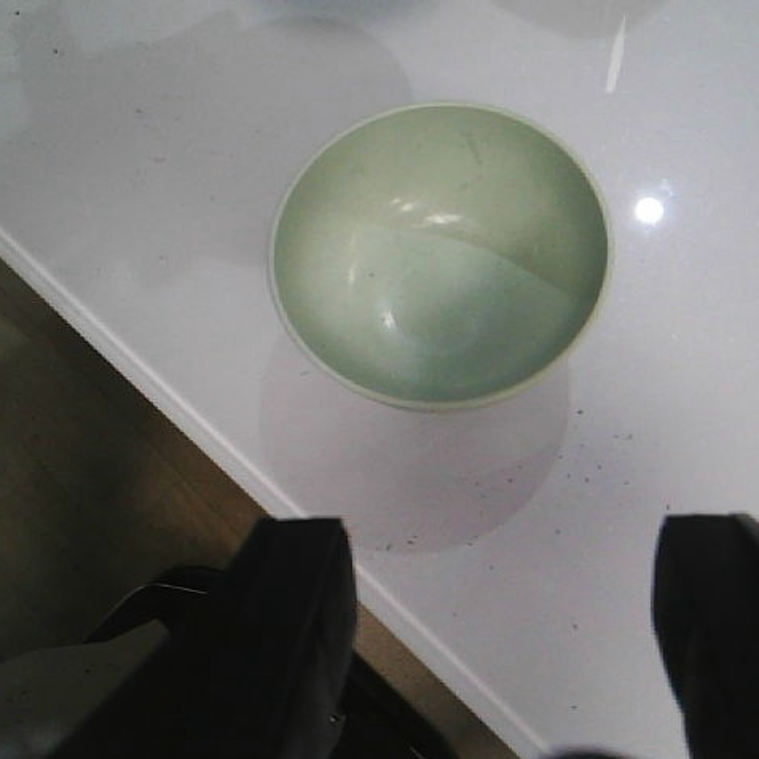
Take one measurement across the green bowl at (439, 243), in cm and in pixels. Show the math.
True size ≈ 12.2 cm
Opposite edges: (330, 145), (549, 364)
Size in the image = √((549 - 330)² + (364 - 145)²) = 310 px
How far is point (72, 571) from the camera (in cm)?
99.1
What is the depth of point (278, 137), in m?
0.393
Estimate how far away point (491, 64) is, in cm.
40.6
